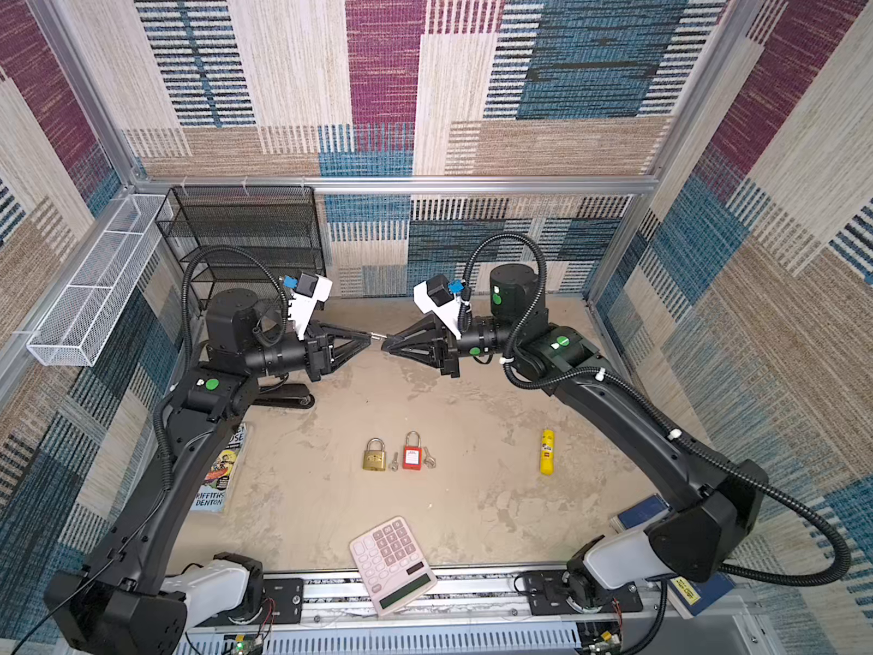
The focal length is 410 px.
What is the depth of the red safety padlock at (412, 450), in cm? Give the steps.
True size ≈ 9.3 cm
Edges: (412, 429), (412, 470)
Apparent size = 470 − 429 = 41 px
Distance = focal length × true size ÷ apparent size = 410 × 9.3 ÷ 41 = 93.0 cm
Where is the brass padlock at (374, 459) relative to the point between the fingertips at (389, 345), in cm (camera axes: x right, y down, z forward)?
-2.8, 25.2, 26.8
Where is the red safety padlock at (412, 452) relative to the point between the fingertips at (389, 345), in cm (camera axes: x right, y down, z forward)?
5.6, 23.6, 27.1
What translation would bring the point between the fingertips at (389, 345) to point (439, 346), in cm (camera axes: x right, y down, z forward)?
7.0, 0.0, -4.4
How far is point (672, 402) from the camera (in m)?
0.955
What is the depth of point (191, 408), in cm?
47.9
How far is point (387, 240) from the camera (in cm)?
113.5
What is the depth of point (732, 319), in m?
0.784
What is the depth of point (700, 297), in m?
0.865
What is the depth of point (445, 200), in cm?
104.9
